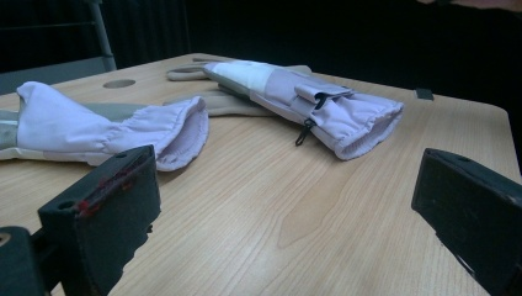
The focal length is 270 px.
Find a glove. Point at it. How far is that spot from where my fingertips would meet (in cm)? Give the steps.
Where the fingertips would meet: at (283, 166), depth ≈ 11.4 cm
Glove: at (350, 119), depth ≈ 24.5 cm
Ahead = object depth − fingertip depth = 24.5 − 11.4 = 13.1 cm
Right of the fingertips ≈ 7.2 cm
Down from the fingertips ≈ -3.4 cm
Straight-line distance = √(ahead² + right² + down²) = √(13.1² + 7.2² + (-3.4)²) = 15.3 cm
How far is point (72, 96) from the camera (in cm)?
38.5
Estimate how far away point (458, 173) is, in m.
0.071
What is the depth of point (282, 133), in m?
0.289
